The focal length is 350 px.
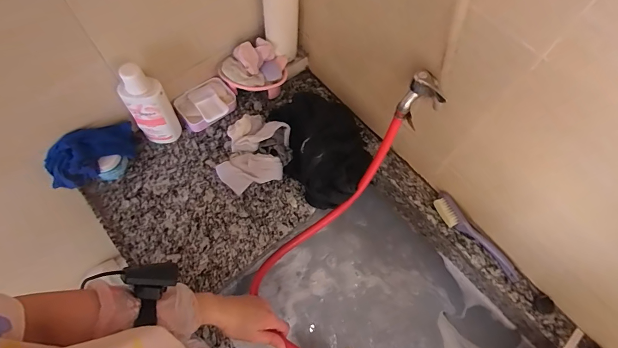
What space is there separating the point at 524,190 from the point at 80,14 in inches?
31.03

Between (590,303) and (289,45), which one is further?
(289,45)

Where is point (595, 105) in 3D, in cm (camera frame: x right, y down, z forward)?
(35.0, -8.3, 43.1)

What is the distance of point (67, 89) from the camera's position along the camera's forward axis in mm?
609

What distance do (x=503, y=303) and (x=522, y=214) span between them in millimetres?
254

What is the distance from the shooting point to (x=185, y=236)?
723 mm

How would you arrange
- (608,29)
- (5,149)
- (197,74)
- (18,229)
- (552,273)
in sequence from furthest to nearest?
1. (18,229)
2. (197,74)
3. (552,273)
4. (5,149)
5. (608,29)

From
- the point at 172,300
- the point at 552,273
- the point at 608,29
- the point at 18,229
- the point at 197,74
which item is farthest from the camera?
the point at 18,229

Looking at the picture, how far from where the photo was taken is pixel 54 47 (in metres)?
0.550

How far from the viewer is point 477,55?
0.492 m

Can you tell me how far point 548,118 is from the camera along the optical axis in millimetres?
485

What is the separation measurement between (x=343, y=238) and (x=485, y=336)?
0.402m

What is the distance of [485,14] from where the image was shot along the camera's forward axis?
0.446 meters

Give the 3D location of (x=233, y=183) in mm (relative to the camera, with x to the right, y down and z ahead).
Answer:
(-166, 20, 770)

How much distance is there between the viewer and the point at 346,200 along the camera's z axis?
75.7cm

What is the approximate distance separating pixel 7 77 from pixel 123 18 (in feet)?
0.643

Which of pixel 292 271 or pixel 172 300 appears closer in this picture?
pixel 172 300

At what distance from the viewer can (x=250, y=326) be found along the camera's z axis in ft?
1.857

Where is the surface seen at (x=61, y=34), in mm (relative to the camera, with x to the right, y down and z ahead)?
(-383, -216, 545)

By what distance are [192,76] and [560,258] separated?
84.0 cm

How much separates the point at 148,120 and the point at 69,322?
423 millimetres

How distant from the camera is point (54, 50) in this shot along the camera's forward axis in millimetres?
552
